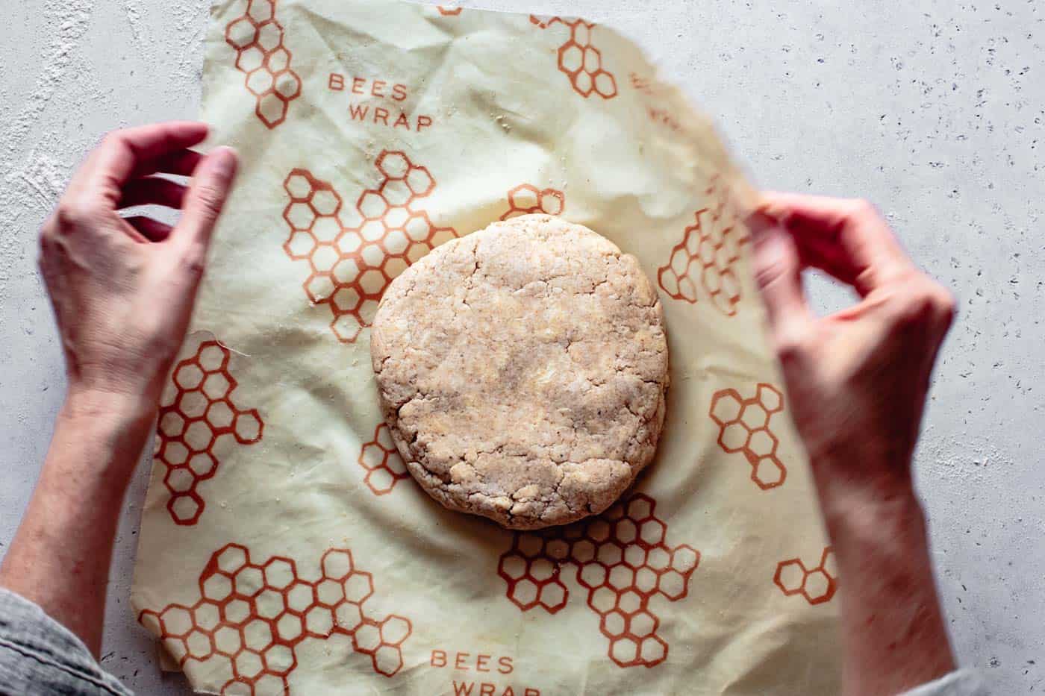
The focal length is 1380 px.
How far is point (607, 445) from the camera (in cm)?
67.5
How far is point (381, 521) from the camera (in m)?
0.689
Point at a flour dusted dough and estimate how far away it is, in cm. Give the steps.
Position in the image: (525, 372)
Endpoints: (506, 221), (543, 526)
Apparent size = √((543 − 506)² + (526 − 221)²) = 307 px
Real size ≈ 15.2 cm
Depth = focal length × real size ÷ apparent size = 1380 × 15.2 ÷ 307 = 68.3 cm
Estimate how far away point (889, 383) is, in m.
0.563
